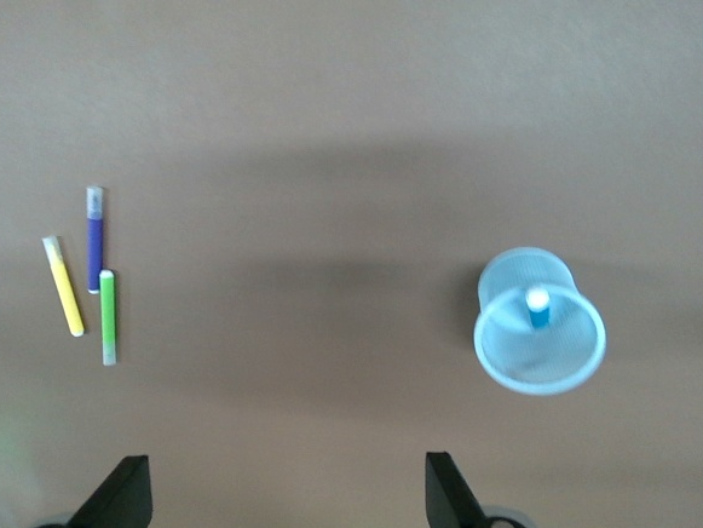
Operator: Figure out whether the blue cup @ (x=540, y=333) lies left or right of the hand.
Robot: right
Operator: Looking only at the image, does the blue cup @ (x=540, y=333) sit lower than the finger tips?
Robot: no
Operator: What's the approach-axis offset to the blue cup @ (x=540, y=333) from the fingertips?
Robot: 26 cm
